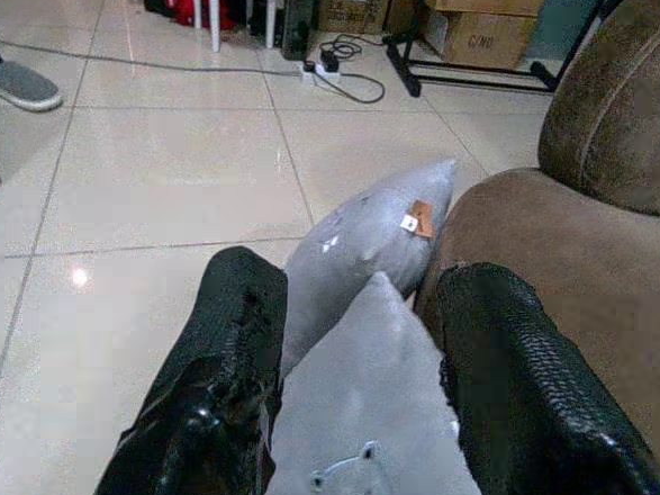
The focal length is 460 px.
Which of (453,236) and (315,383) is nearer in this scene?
(315,383)

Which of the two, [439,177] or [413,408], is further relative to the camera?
[439,177]

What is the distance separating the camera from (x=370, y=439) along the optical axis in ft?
1.210

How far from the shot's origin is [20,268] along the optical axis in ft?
2.889

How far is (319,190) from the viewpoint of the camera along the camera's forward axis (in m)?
1.179

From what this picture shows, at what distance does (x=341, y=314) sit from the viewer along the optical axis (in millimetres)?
541

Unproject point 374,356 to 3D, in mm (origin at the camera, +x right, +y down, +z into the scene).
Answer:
(41, 99, 418)

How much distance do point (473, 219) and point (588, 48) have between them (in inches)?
10.19

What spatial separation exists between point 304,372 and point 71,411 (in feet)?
1.508

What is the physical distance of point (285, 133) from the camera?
1350 millimetres

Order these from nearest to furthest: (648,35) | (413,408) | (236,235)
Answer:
(413,408)
(648,35)
(236,235)

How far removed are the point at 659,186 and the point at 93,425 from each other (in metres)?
0.860

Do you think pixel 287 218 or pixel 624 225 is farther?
pixel 287 218

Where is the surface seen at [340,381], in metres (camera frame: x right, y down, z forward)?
(0.009, 0.121, 0.415)

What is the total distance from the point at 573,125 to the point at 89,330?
32.60 inches

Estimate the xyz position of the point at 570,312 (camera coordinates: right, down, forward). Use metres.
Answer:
(0.221, 0.059, 0.420)

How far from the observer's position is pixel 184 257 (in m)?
0.957

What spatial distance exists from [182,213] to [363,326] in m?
0.723

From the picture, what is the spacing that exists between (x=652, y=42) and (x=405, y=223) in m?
0.342

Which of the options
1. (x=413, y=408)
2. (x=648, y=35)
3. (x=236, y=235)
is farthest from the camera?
(x=236, y=235)

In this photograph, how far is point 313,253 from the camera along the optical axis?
58.5 cm

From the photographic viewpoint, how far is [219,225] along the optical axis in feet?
3.394

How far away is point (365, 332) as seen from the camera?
440 millimetres
